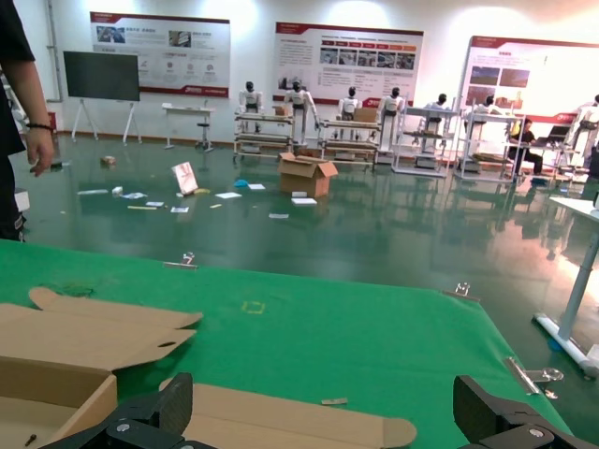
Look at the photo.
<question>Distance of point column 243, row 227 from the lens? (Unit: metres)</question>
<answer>3.36 metres</answer>
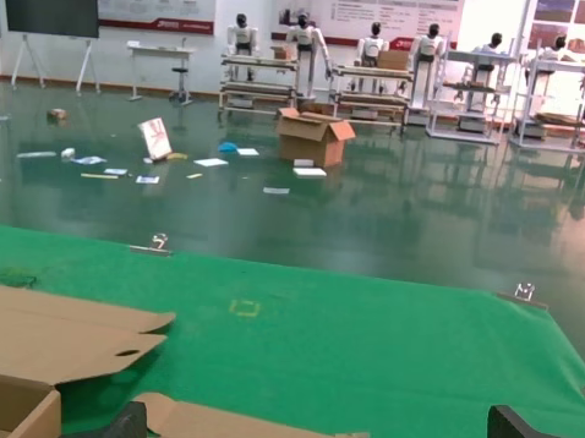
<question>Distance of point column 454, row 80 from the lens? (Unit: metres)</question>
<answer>5.62 metres</answer>
